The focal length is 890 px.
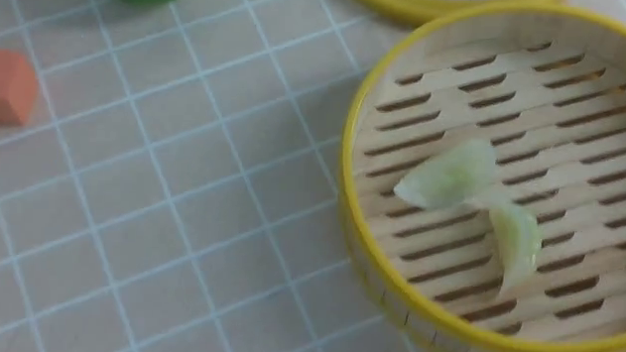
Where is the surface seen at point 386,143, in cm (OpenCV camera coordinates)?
(4.5, -2.0, 55.2)

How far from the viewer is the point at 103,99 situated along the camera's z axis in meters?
0.591

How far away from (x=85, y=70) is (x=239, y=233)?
0.157 meters

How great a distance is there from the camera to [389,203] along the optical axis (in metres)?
0.535

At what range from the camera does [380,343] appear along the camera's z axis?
20.57 inches

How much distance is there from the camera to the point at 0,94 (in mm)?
554

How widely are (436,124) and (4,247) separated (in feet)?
0.893

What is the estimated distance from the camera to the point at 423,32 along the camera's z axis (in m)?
0.538

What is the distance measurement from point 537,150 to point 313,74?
0.156m

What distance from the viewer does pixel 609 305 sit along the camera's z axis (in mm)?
497

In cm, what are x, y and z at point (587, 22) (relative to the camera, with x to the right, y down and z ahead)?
(16.7, -9.4, 53.7)

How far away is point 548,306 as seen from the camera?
0.499 metres

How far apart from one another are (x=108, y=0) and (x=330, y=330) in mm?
279

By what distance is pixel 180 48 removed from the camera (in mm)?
608

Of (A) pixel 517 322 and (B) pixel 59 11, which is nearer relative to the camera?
(A) pixel 517 322

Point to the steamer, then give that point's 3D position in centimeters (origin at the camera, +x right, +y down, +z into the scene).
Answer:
(347, 175), at (1.9, -0.1, 49.6)
